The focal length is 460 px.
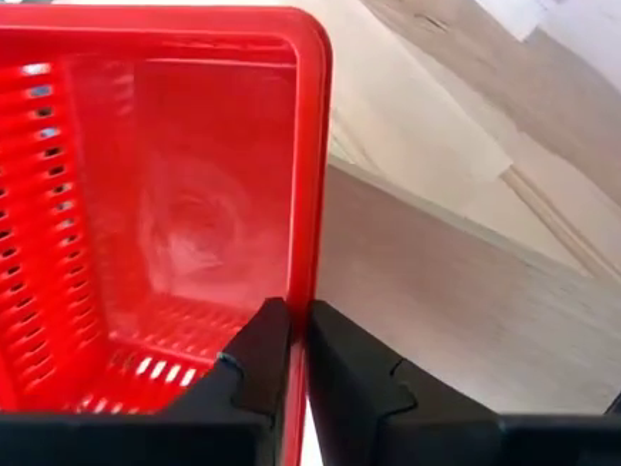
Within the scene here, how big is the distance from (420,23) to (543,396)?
249 millimetres

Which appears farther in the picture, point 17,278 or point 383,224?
point 383,224

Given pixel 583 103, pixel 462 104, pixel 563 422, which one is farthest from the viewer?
pixel 462 104

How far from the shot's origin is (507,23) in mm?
279

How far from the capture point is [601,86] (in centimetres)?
25.8

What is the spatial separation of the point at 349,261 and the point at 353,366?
301 mm

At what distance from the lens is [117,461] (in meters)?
0.032

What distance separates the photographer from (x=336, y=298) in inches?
15.14

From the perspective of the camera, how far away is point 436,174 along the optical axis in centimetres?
31.8

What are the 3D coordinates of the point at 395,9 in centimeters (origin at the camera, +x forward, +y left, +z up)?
(31.6, -5.5, 14.9)

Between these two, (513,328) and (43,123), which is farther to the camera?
(513,328)

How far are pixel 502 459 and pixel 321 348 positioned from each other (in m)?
0.048

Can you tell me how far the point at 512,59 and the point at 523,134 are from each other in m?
0.044

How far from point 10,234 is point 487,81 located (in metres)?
0.270

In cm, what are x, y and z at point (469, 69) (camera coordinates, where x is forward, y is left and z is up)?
(29.5, -9.6, 10.0)

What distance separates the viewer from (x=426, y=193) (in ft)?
1.064

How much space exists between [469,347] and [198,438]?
32.0cm

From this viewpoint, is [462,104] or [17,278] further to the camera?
[462,104]

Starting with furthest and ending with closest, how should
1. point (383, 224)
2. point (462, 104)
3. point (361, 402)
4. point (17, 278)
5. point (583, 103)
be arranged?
point (383, 224) > point (462, 104) > point (583, 103) > point (17, 278) > point (361, 402)

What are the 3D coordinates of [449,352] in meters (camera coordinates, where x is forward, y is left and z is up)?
(0.333, -0.097, -0.084)

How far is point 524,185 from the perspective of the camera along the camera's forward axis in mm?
288

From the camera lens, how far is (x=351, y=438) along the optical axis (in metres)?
0.070

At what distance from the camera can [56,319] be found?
0.190 metres
